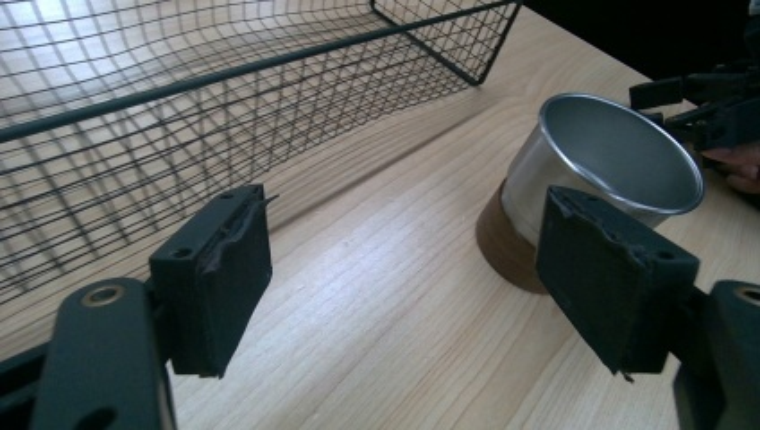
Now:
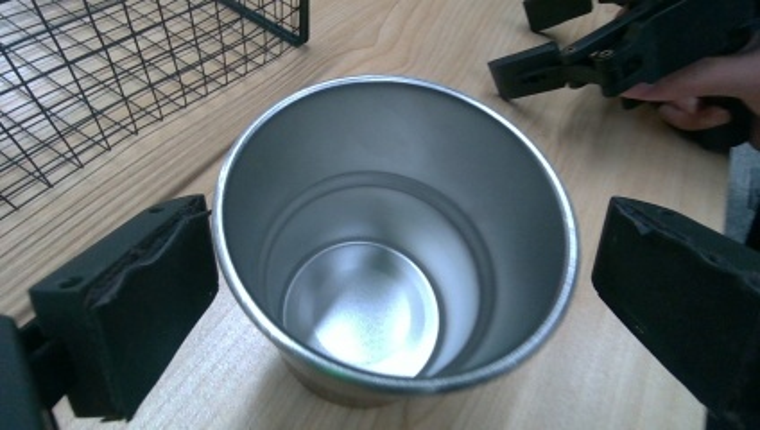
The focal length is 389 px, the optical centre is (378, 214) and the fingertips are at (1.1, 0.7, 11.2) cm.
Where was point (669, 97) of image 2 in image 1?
[739, 161]
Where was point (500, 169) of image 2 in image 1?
[648, 153]
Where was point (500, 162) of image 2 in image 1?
[650, 150]
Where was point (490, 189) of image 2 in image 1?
[637, 165]
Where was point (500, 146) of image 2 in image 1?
[651, 139]
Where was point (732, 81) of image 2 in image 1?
out of view
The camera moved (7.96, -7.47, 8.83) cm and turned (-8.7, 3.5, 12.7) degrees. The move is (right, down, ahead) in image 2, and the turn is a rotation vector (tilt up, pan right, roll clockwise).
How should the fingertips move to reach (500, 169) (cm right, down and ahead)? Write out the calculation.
Match in image 1: (648, 153)
Lens distortion: small
Without the rotation = (648, 153) rotated by (8.7, -3.5, -12.7) degrees = (600, 38)
Parallax in y = 38 - 169 = -131 px
Pixels from centre = 38 - 214 = -176 px
Depth = (focal length * move down - pixels from centre * move ahead) / parallax = (389 * (-7.47) - (-176) * 8.83) / (-131) = (-2905.83 - (-1554.08)) / (-131) = -1351.75 / (-131) = 10.3 cm
Right of the camera = (x - centre x) * depth / focal length = (500 - 378) * 10.3 / 389 = 3.2 cm
Down from the camera = (y - centre y) * depth / focal length = (169 - 214) * 10.3 / 389 = -1.2 cm
From the fingertips = (right, down, depth) - fingertips = (3.2, -1.2, 10.3) - (1.1, 0.7, 11.2) = (2.1, -1.9, -0.9) cm
Between the fingers? no
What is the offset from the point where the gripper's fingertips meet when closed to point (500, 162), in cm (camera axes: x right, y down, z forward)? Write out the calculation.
Match in image 1: (650, 150)
Lens distortion: small
Without the rotation = (650, 150) rotated by (8.7, -3.5, -12.7) degrees = (601, 34)
Parallax in y = 34 - 162 = -128 px
Pixels from centre = 34 - 214 = -180 px
Depth = (focal length * move down - pixels from centre * move ahead) / parallax = (389 * (-7.47) - (-180) * 8.83) / (-128) = (-2905.83 - (-1589.4)) / (-128) = -1316.43 / (-128) = 10.3 cm
Right of the camera = (x - centre x) * depth / focal length = (500 - 378) * 10.3 / 389 = 3.2 cm
Down from the camera = (y - centre y) * depth / focal length = (162 - 214) * 10.3 / 389 = -1.4 cm
From the fingertips = (right, down, depth) - fingertips = (3.2, -1.4, 10.3) - (1.1, 0.7, 11.2) = (2.1, -2.1, -0.9) cm
Between the fingers? no
